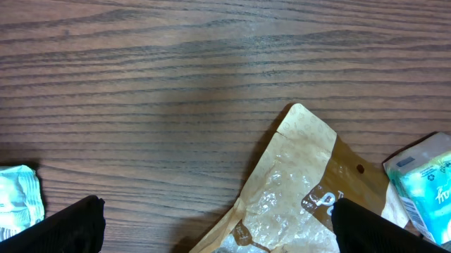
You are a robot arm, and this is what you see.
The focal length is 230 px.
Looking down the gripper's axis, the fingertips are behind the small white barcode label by 6.6 cm.
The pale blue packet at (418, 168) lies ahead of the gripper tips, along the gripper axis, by 6.6 cm.
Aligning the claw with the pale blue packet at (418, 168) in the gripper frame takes 14.1 cm to the right and 2.5 cm down.
